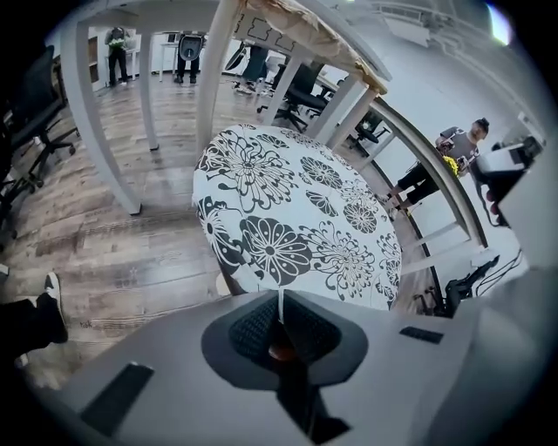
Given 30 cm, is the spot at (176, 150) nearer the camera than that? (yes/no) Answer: no
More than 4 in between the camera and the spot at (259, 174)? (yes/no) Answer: yes
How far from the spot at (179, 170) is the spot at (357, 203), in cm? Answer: Estimated: 83.5 cm.
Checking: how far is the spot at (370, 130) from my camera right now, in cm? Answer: About 204.7 cm from the camera.
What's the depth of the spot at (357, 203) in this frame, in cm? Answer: I'd estimate 26.1 cm.
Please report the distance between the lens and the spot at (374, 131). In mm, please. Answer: Around 2085 mm.
